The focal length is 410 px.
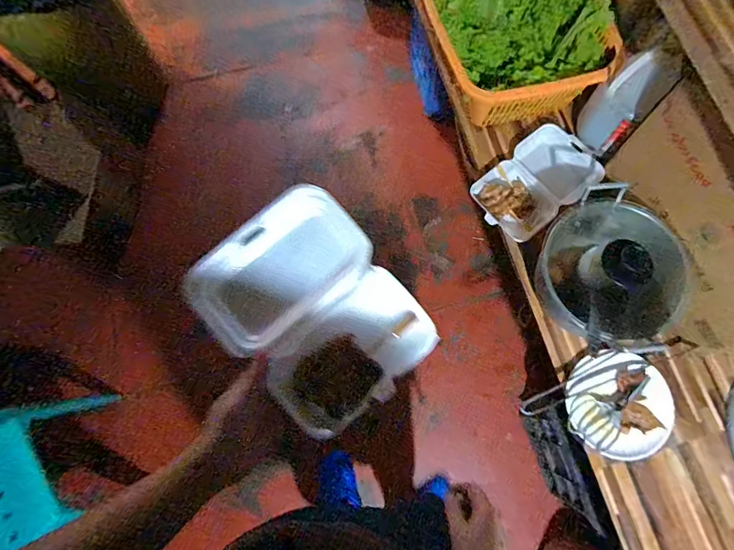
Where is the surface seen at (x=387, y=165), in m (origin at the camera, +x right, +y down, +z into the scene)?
(0.085, -0.439, 1.653)

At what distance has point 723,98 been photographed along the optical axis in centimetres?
51.7

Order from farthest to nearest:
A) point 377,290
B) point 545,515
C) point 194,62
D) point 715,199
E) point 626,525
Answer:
point 194,62
point 545,515
point 626,525
point 715,199
point 377,290

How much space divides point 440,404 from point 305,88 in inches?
55.82

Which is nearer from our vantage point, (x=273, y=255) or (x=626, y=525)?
(x=273, y=255)

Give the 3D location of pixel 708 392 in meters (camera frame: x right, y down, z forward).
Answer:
(0.670, 0.231, 0.763)

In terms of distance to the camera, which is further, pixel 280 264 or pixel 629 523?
pixel 629 523

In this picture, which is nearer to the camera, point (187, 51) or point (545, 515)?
point (545, 515)

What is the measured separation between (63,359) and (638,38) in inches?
69.12

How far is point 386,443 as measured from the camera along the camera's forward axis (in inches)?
53.99

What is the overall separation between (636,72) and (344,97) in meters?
1.291

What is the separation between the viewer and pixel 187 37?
1935mm

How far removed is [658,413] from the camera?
75.5 centimetres

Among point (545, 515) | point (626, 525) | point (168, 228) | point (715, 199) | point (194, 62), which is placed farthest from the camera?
point (194, 62)

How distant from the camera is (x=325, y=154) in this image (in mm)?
1673

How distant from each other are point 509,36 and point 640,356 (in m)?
0.725

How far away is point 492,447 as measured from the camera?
129.4cm

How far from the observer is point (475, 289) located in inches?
57.32

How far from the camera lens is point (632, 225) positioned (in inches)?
30.12

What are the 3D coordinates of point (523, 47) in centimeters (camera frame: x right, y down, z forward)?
(34.4, -50.0, 88.4)

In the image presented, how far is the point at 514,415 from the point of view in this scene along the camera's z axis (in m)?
1.318

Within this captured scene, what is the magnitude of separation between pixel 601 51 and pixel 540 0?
0.172 meters

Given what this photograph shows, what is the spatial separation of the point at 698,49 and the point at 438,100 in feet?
3.648
